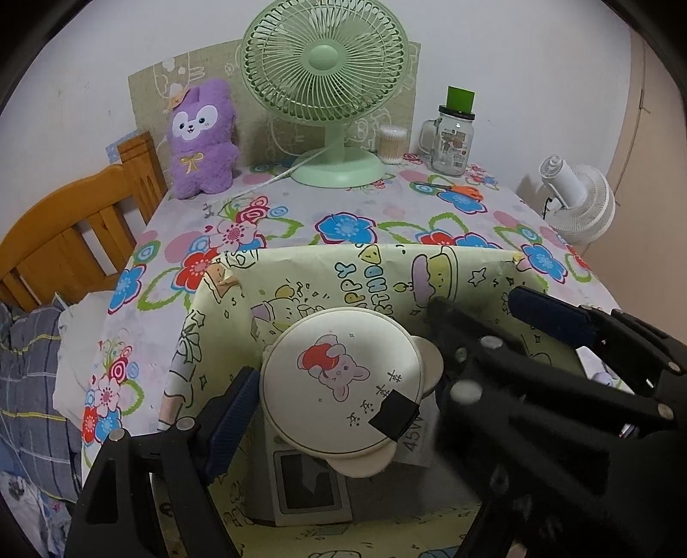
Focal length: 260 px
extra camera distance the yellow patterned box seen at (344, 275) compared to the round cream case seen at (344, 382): 39 mm
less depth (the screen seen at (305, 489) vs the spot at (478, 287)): the screen seen at (305, 489)
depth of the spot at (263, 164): 473 mm
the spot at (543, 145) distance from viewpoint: 558 mm
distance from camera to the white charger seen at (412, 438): 133 mm
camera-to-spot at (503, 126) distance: 510 mm
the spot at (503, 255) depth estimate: 146 mm
